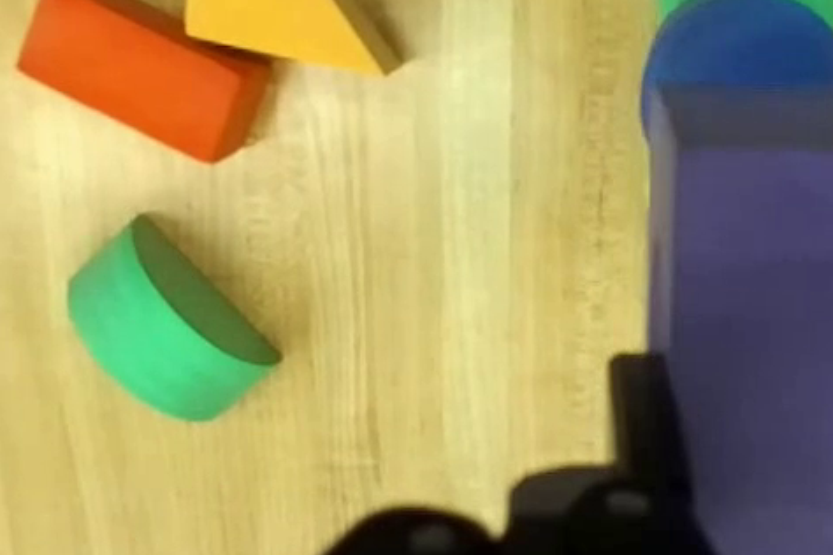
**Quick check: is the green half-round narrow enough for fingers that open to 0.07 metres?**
Yes.

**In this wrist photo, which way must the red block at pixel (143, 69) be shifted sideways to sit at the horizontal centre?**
Right.

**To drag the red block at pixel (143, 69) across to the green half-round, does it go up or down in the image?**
Down.

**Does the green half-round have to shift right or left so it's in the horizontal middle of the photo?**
Right.

